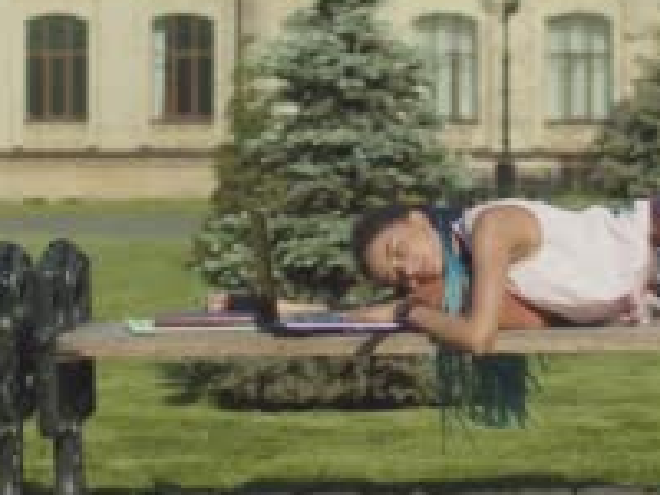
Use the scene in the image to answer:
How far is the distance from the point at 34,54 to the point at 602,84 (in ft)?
41.9

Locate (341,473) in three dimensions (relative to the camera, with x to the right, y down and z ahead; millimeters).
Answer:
(53, 970, 9464)

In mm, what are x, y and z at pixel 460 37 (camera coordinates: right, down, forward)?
(2921, -4717, 48949)

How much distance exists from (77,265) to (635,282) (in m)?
2.07

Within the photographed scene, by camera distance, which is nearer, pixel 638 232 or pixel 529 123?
pixel 638 232

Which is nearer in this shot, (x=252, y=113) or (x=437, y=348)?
(x=437, y=348)

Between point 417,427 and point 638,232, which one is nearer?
point 638,232

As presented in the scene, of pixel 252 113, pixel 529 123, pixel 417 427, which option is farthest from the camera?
pixel 529 123

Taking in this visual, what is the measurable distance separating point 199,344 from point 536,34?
137ft

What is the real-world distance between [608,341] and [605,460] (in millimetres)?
2503

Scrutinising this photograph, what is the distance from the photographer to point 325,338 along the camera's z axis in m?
7.49

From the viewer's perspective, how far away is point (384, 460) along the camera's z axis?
32.2 ft

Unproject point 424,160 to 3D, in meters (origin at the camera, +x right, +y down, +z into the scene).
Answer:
(0.54, -0.50, 12.48)

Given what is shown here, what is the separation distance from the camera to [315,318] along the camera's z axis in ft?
25.8

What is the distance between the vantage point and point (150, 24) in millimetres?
49515

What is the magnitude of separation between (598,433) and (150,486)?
2502 millimetres

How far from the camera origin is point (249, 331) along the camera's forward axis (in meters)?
7.67

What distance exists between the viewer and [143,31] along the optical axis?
162ft

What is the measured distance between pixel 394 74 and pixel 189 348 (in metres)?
5.26

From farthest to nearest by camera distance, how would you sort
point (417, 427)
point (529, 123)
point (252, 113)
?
point (529, 123) → point (252, 113) → point (417, 427)

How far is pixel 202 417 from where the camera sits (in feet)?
37.9

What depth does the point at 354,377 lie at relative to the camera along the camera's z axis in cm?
1188

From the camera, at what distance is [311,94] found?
1252 cm
